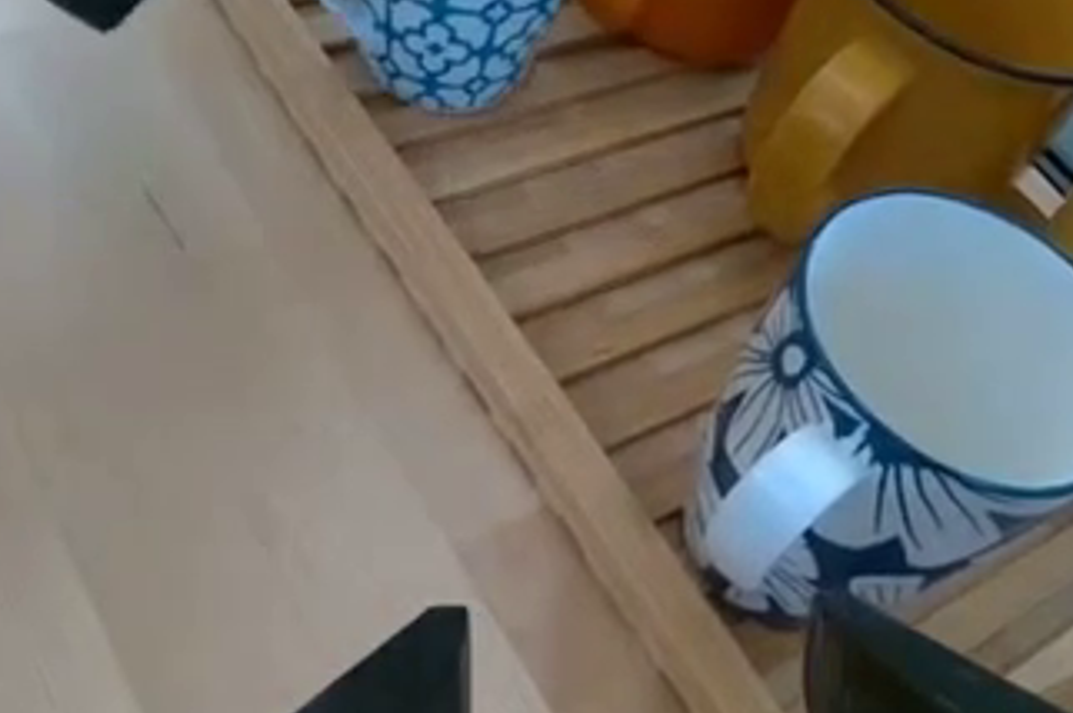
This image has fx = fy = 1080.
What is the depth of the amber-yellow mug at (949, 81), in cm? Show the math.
Actual span ≈ 9.1 cm
Endpoints: (790, 19), (1054, 122)
Span in the image = √((1054 - 790)² + (122 - 19)²) = 283 px
Depth = focal length · actual span / span in the image = 1080 · 9.1 / 283 = 34.7 cm
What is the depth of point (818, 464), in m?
0.229
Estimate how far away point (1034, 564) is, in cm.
34.7
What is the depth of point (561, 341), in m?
0.352
